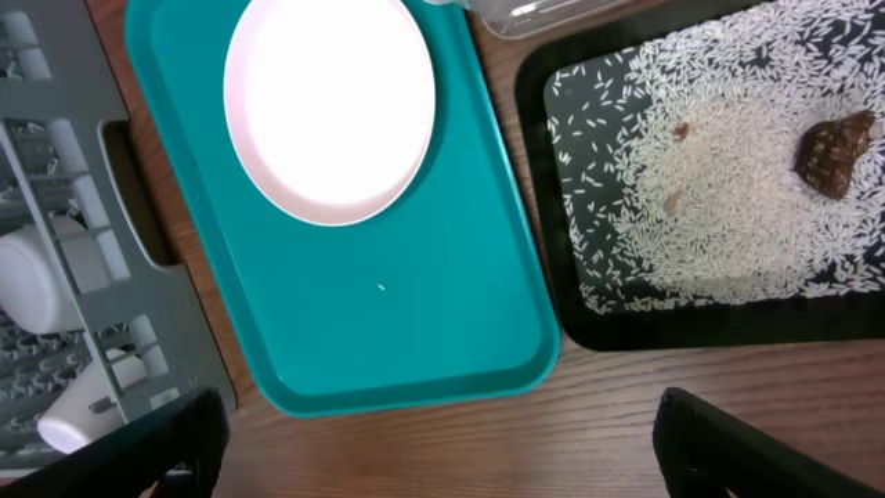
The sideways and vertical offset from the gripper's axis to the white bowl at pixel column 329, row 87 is 8.6 cm to the left and 4.0 cm up.
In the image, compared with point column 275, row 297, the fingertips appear lower.
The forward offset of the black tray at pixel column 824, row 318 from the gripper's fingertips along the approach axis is 14.4 cm.
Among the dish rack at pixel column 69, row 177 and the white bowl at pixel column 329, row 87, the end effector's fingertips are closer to the white bowl.
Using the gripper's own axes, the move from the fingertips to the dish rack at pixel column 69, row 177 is 32.4 cm to the left, 3.4 cm down and 30.3 cm forward.
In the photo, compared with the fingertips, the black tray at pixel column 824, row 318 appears higher.
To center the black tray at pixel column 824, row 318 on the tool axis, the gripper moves 22.0 cm to the right and 7.2 cm down.
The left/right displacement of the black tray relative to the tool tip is 22.0 cm to the right.
